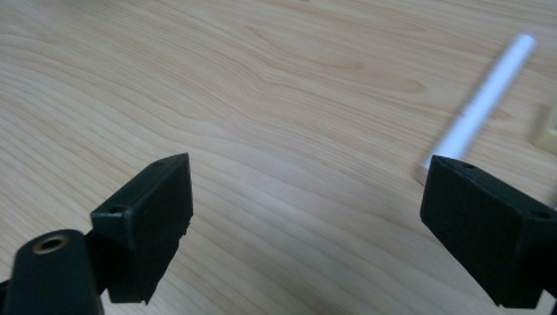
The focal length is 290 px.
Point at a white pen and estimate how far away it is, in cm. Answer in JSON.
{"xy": [481, 106], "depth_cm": 15.7}
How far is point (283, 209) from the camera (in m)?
0.140
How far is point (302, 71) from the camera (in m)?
0.195
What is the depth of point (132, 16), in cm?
24.7
